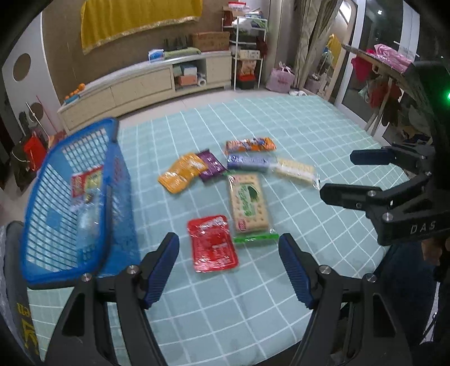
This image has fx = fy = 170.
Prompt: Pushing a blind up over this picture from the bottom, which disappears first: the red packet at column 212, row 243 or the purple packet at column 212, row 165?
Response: the red packet

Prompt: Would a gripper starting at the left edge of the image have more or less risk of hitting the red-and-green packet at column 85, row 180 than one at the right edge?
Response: more

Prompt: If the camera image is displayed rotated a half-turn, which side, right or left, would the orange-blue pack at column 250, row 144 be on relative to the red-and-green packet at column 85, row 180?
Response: left

